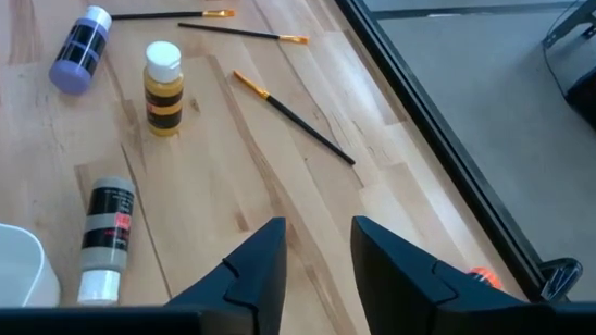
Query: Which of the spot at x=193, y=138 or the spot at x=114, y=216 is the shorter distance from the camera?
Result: the spot at x=114, y=216
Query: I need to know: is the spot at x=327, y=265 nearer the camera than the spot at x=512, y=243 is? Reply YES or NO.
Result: YES
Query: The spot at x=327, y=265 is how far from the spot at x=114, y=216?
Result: about 0.197 meters
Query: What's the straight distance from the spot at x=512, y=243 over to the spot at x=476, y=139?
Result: about 1.570 meters
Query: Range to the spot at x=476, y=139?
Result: about 1.824 meters
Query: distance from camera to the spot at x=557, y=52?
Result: about 2.502 meters
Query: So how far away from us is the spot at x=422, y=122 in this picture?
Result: about 0.479 meters
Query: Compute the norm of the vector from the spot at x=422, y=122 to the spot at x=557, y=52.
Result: about 2.716 meters
